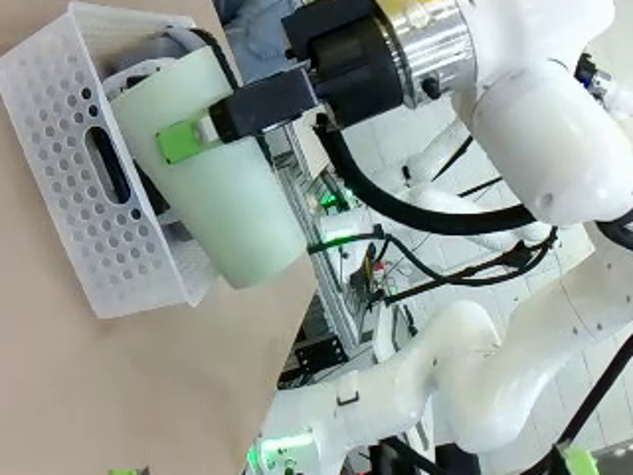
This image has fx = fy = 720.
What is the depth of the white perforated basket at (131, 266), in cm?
49.3
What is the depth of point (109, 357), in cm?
48.4
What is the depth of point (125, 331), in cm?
51.9
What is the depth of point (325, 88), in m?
0.459
